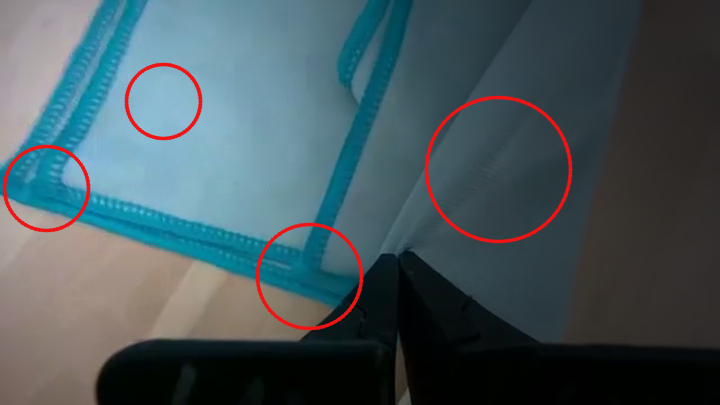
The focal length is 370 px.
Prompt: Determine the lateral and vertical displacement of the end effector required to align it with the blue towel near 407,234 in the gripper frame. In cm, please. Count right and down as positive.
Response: (+0.4, -0.7)

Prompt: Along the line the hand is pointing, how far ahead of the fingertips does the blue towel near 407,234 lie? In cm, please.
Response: 1.0

